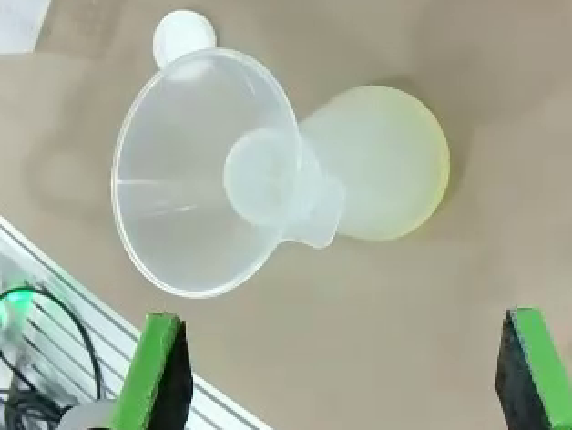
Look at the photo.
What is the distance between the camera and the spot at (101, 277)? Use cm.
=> 58.1cm
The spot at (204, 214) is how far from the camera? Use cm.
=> 29.4cm
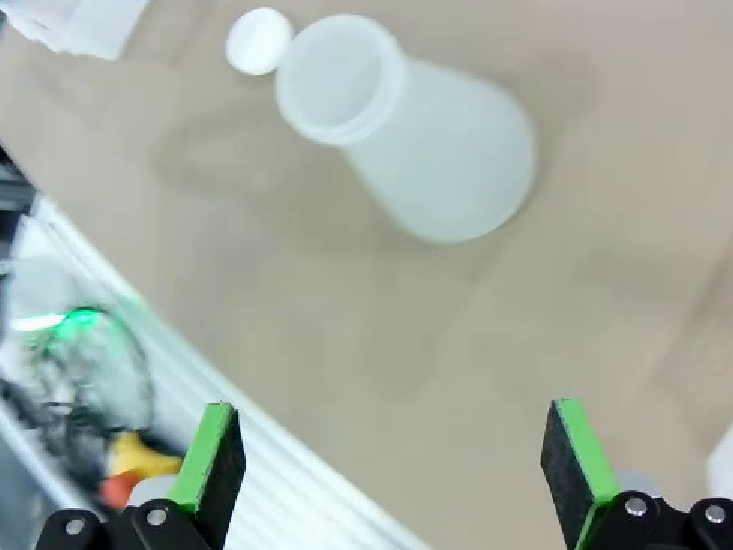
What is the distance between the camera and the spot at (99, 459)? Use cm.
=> 69.2cm
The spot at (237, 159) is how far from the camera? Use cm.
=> 40.6cm
